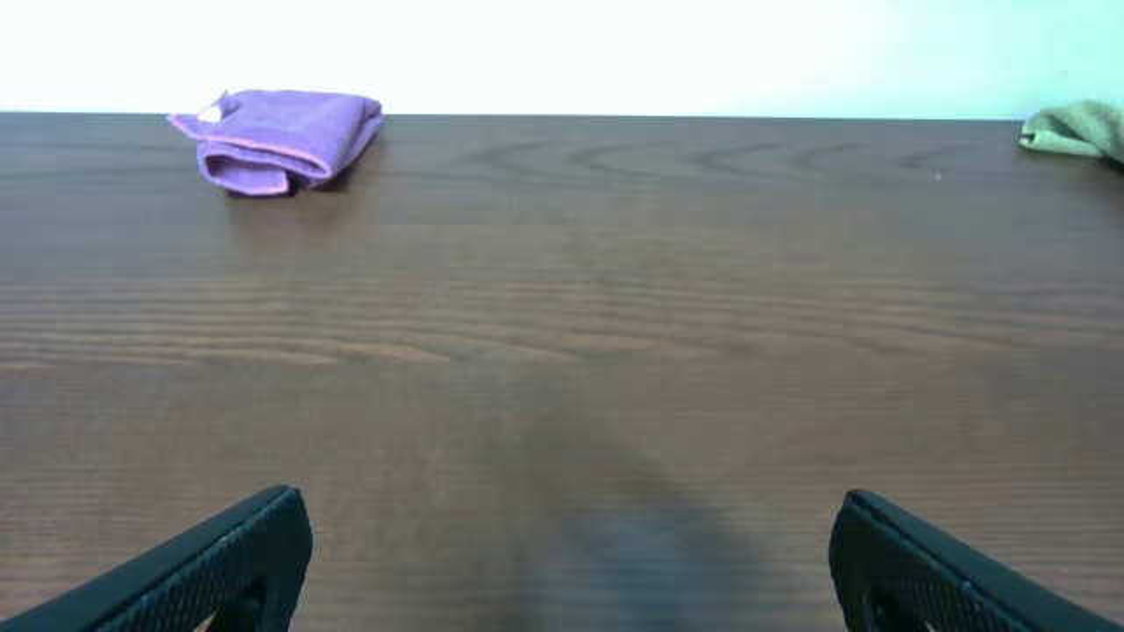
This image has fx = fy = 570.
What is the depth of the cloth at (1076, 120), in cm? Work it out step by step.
Real size: about 5.2 cm
Edges: (1071, 153), (1079, 103)
Size in the image = sqrt((1079 - 1071)^2 + (153 - 103)^2) = 51 px
Depth = focal length * real size / size in the image = 570 * 5.2 / 51 = 58.1 cm
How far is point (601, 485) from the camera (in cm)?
26.6
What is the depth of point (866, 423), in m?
0.298
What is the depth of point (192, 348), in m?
0.324
